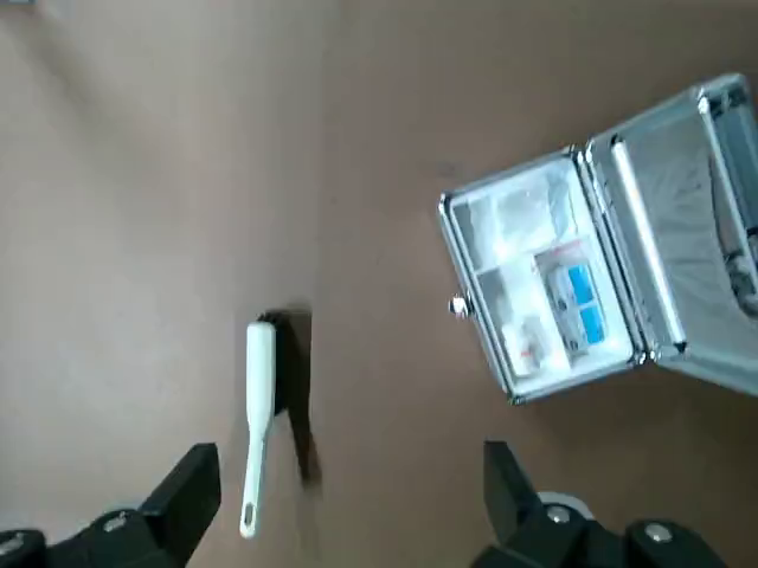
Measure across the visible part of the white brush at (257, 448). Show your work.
Actual span ≈ 26.8 cm
Endpoints: (255, 534), (262, 322)
Span in the image = √((262 - 255)² + (534 - 322)²) = 212 px
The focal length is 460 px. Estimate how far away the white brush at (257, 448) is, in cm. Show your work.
Depth = focal length × actual span / span in the image = 460 × 26.8 / 212 = 58.2 cm
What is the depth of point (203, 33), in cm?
61.3
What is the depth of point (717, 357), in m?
0.434
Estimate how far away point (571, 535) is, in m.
0.089
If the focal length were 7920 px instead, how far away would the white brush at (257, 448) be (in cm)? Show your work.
Depth = focal length × actual span / span in the image = 7920 × 26.8 / 212 = 1001.2 cm
